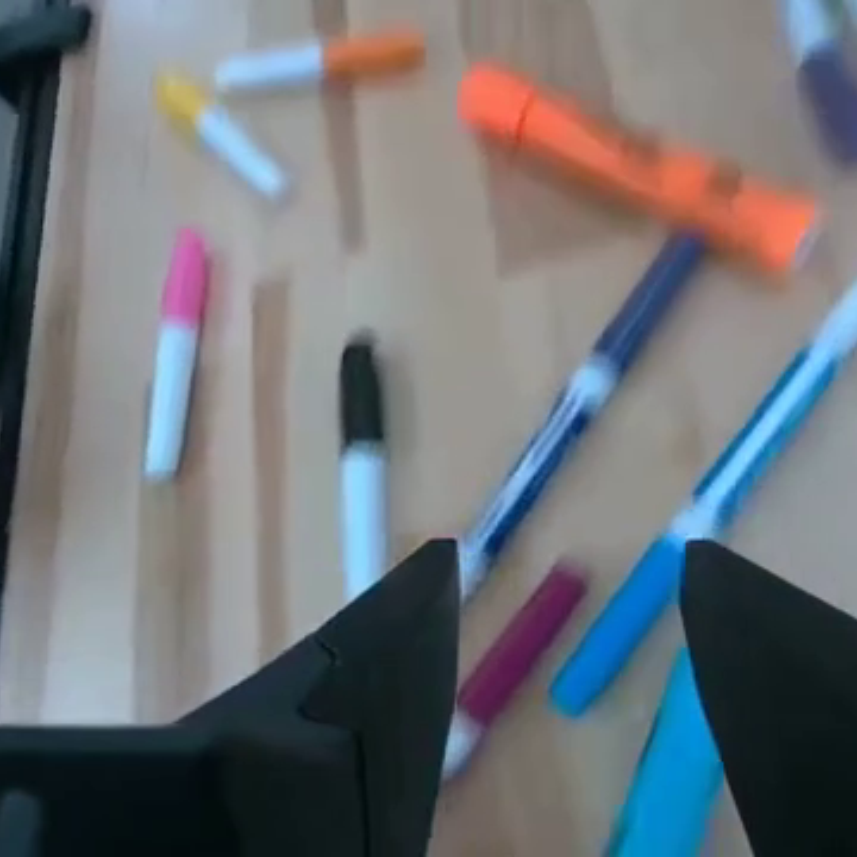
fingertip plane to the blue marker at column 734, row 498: 0.070 metres.
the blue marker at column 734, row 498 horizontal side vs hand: Right.
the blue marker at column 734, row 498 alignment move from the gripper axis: 0.046 metres right; 0.024 metres down.
